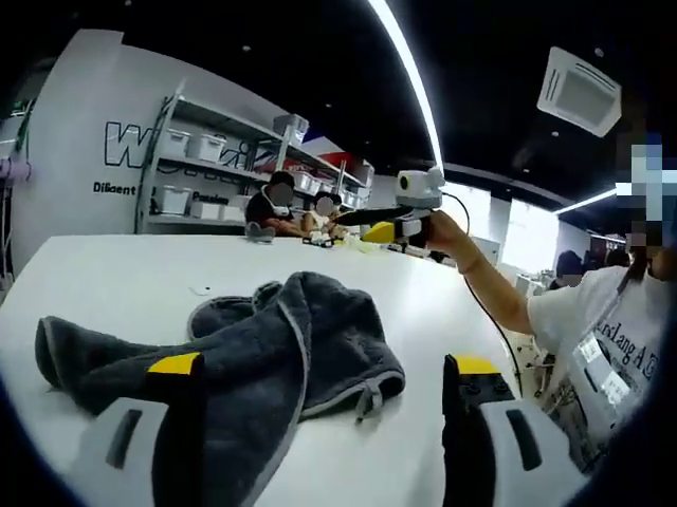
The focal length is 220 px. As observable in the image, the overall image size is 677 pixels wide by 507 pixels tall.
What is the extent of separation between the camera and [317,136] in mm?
4050

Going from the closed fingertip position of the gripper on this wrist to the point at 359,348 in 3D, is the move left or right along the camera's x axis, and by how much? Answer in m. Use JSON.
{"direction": "right", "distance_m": 0.036}

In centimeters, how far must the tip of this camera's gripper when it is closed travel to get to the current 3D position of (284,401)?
10.6

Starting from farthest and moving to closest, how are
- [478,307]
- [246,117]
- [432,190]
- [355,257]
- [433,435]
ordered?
[246,117]
[355,257]
[478,307]
[432,190]
[433,435]

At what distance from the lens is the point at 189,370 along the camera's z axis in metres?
0.074

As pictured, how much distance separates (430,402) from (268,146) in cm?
336.2

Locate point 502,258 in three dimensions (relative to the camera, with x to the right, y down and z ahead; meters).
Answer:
(4.610, 0.056, 4.700)

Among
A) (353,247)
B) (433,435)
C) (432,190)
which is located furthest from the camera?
(353,247)

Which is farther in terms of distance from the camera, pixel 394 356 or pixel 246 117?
pixel 246 117

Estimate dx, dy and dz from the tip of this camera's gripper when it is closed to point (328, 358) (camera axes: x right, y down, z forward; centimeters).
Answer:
(-0.1, 6.7, 11.4)

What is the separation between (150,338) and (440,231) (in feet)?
1.524

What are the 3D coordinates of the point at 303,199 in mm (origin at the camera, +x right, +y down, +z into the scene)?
(-522, -1047, 3985)

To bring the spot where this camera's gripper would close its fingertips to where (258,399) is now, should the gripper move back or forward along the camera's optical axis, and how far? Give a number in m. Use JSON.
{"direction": "forward", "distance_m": 0.041}

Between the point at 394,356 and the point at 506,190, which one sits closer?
the point at 394,356

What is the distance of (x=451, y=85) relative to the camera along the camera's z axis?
185.4cm

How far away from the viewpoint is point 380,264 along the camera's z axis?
112.2 centimetres

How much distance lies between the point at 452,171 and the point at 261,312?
242.30 inches

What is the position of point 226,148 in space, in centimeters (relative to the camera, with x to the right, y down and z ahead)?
(-136.4, -140.6, 243.8)

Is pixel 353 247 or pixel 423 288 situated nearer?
pixel 423 288

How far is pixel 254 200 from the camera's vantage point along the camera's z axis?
166.1cm

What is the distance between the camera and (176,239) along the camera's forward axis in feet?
2.403

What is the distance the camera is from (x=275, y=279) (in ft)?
1.840

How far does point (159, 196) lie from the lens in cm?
168.2

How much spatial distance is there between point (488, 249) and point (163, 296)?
636.5cm

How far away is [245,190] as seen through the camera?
2.920 meters

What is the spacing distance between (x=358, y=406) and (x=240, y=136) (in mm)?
3128

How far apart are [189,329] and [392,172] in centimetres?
666.3
